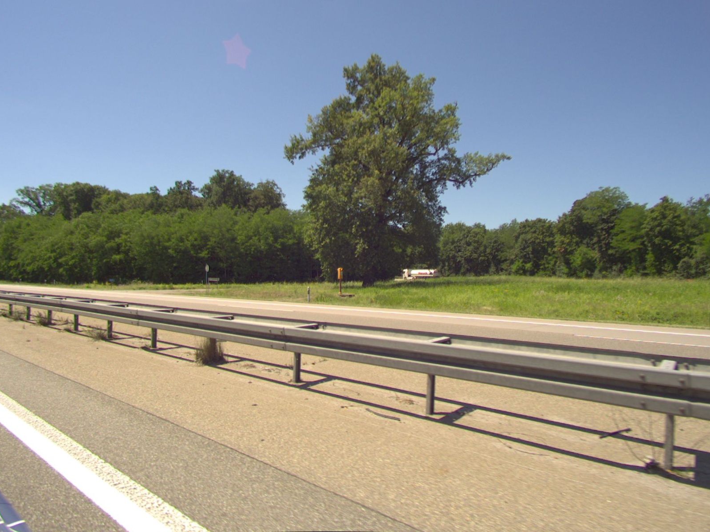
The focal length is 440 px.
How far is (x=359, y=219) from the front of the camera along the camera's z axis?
41.0m

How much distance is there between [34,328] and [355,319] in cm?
1021

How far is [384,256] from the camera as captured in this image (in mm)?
42564

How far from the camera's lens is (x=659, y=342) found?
11.6 metres

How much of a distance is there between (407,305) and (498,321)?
10.3 meters

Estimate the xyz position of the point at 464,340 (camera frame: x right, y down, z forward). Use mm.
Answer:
(2656, 1771, 10953)

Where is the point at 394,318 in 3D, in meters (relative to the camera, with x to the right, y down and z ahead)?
(1.61, 2.10, 18.41)

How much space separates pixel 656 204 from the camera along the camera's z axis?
270 ft

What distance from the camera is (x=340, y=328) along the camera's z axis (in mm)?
12970

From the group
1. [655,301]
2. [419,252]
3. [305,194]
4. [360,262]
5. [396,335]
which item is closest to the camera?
[396,335]

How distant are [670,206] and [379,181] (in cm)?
6825

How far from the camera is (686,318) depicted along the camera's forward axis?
21011 mm

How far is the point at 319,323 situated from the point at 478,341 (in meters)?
5.56

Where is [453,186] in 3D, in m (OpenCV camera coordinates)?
(9.74, -7.66, 44.66)

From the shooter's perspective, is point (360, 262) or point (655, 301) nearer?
point (655, 301)

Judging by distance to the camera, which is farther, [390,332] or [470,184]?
[470,184]

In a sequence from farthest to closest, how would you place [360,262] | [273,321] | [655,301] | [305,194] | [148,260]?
[148,260]
[305,194]
[360,262]
[655,301]
[273,321]

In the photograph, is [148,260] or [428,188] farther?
[148,260]

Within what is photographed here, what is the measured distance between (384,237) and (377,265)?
2864 mm

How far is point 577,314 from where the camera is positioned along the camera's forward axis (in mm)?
23261

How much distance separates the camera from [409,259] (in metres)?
50.7

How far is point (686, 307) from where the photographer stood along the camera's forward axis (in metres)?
22.0

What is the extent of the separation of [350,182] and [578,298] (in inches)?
827
